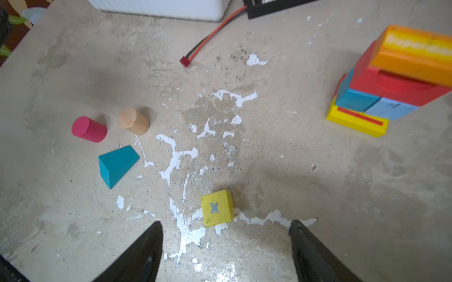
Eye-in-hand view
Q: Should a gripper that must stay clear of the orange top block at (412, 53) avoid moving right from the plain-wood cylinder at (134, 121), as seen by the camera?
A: yes
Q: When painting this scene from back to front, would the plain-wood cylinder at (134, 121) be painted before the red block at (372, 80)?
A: yes
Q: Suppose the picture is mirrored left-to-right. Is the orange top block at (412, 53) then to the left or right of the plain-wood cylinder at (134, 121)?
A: left
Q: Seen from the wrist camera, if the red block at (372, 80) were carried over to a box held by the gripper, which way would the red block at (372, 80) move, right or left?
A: left
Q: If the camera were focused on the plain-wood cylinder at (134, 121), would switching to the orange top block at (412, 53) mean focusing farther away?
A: no
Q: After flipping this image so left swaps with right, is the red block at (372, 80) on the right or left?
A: left
